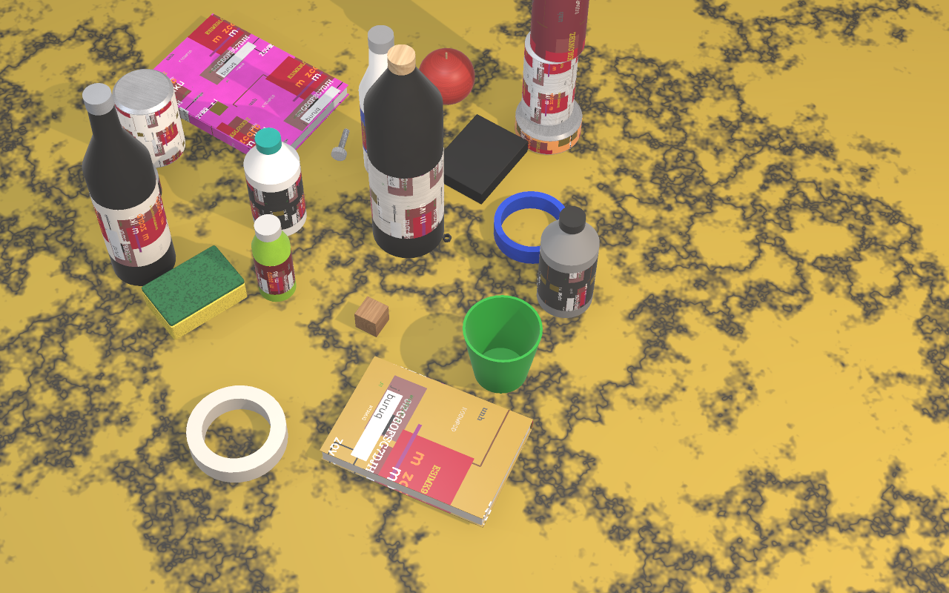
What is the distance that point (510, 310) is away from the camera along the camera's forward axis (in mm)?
1755

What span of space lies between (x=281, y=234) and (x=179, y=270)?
0.473ft

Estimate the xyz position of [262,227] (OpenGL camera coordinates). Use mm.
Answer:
(-240, 78, -1750)

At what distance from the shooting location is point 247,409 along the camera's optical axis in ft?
5.767

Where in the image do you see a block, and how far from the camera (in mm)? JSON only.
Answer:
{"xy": [371, 316], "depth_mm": 1796}

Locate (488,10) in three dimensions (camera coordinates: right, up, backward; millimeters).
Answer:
(19, 390, -2113)

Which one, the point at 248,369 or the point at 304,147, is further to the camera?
the point at 304,147

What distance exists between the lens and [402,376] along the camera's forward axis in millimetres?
1761

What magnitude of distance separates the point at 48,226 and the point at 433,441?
1.865ft

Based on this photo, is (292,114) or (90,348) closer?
(90,348)

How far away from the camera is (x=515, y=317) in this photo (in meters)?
1.760

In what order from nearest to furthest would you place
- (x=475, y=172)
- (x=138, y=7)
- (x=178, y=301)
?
(x=178, y=301) → (x=475, y=172) → (x=138, y=7)

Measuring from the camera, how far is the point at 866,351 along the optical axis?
5.942 ft

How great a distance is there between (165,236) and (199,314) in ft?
0.332

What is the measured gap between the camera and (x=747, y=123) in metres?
2.005

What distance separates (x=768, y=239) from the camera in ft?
6.238

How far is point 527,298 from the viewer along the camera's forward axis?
6.063 feet

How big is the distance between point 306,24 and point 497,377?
0.638 meters
